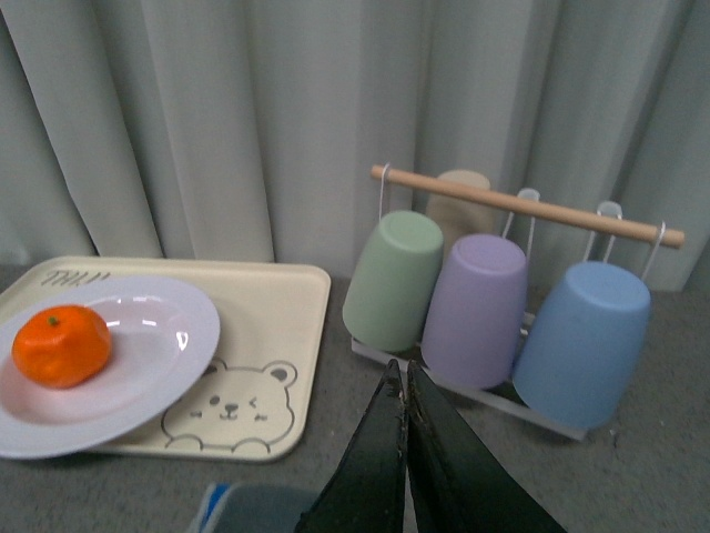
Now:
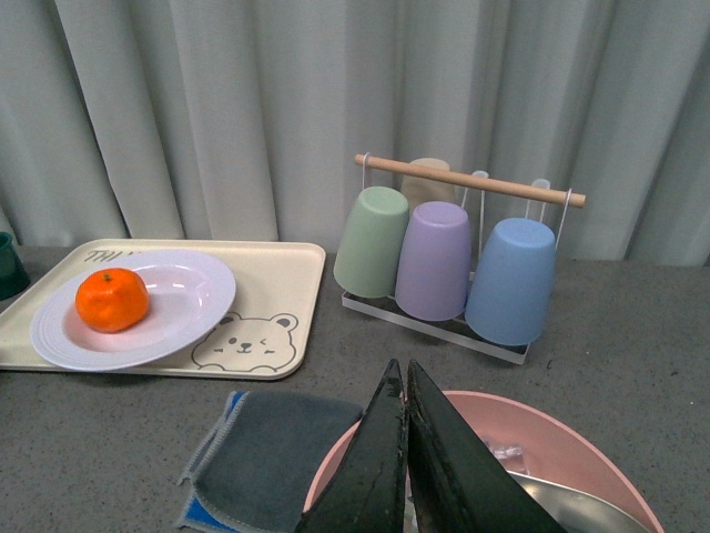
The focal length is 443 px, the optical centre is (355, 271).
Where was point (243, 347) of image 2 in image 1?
[227, 410]
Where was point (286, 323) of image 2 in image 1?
[283, 376]
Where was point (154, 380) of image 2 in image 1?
[111, 459]
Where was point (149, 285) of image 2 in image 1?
[112, 323]
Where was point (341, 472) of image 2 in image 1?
on the gripper
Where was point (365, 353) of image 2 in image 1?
hidden
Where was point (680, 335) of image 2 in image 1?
out of view
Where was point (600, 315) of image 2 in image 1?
[669, 367]
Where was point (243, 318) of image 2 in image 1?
[229, 367]
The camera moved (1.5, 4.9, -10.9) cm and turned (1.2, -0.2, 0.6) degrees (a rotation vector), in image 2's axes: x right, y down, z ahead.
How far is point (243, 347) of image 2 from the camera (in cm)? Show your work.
Match in image 1: (227, 410)
Lens distortion: small
With the camera's turn undone = (227, 410) rotated by (-1.2, 0.2, -0.6) degrees = (229, 421)
Parallax in y = 421 - 347 = 74 px
Pixels from centre = 421 - 271 = 150 px
Depth = (focal length × move down - pixels from centre × move ahead) / parallax = (443 × 4.9 - 150 × (-10.9)) / 74 = (2170.7 - (-1635)) / 74 = 3805.7 / 74 = 51.4 cm
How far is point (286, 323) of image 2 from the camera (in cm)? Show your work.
Match in image 1: (283, 376)
Lens distortion: small
With the camera's turn undone = (283, 376) rotated by (-1.2, 0.2, -0.6) degrees = (285, 387)
Parallax in y = 387 - 323 = 64 px
Pixels from centre = 387 - 271 = 116 px
Depth = (focal length × move down - pixels from centre × move ahead) / parallax = (443 × 4.9 - 116 × (-10.9)) / 64 = (2170.7 - (-1264.4)) / 64 = 3435.1 / 64 = 53.7 cm
